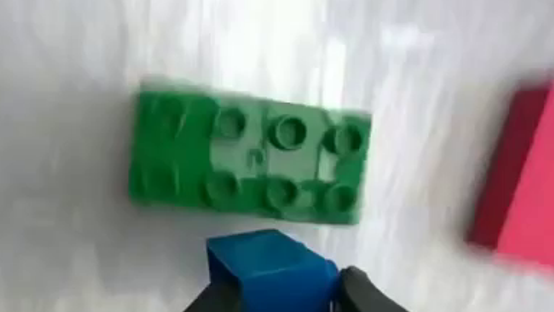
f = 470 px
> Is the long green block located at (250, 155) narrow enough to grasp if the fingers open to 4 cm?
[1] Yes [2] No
[1]
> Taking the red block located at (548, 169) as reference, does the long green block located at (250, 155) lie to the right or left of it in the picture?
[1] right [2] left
[2]
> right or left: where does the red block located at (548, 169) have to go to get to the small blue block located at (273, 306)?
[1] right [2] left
[2]
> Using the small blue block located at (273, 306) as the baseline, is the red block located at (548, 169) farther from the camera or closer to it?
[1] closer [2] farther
[2]
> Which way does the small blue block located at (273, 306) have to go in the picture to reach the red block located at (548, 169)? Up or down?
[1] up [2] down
[1]
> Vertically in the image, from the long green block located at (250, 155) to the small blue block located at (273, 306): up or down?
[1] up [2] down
[2]
